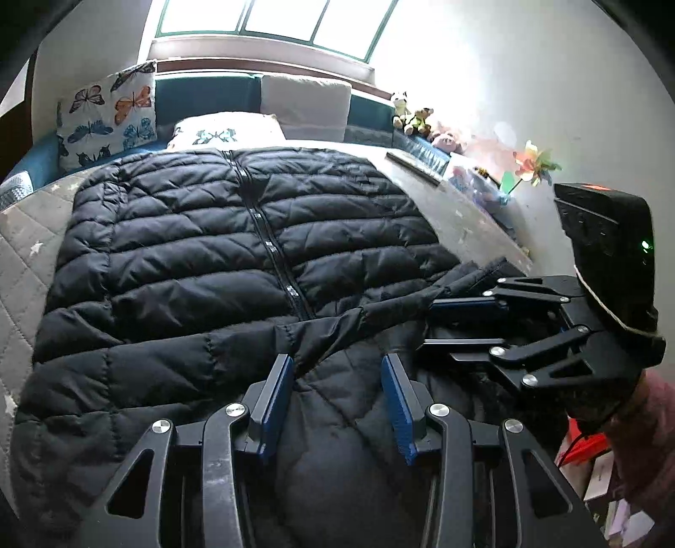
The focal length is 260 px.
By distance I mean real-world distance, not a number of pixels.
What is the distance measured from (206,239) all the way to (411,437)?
0.633 feet

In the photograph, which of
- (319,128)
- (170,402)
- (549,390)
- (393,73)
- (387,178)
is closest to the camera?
(549,390)

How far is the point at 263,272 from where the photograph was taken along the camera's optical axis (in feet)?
0.63

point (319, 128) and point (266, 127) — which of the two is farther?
point (319, 128)

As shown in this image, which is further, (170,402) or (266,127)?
(266,127)

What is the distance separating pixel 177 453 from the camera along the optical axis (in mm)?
57

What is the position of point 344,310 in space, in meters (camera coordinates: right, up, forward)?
(0.005, -0.012, 0.194)

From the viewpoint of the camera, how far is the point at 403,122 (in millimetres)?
1600

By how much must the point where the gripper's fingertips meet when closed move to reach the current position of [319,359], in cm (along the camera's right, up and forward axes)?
(-1.0, -0.4, 2.2)

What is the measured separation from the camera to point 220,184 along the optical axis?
23.8 cm

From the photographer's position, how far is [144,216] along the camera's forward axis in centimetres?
18.0

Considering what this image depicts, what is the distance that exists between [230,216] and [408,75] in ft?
8.20

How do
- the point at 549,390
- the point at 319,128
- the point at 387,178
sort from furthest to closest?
1. the point at 319,128
2. the point at 387,178
3. the point at 549,390

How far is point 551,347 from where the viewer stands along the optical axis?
0.318 feet

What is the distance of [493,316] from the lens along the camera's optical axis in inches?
6.26

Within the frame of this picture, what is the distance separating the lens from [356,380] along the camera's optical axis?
0.454ft

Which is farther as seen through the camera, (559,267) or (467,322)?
(559,267)

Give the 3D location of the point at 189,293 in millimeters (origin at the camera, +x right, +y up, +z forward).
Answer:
(-98, 1, 153)

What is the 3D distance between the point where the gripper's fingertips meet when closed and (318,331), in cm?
3.4

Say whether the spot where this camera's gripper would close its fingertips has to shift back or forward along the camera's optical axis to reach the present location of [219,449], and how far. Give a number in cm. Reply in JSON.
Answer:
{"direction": "back", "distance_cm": 7.4}

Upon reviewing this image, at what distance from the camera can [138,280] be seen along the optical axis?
0.14 m

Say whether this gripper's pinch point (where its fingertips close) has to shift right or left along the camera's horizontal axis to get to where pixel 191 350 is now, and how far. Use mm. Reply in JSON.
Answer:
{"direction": "left", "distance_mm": 84}

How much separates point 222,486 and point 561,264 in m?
1.90

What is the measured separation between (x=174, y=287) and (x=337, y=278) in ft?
0.41

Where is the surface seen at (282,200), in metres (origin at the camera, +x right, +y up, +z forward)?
(-0.058, 0.098, 0.257)

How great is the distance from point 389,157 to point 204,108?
1.11 meters

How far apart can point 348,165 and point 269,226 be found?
19.8cm
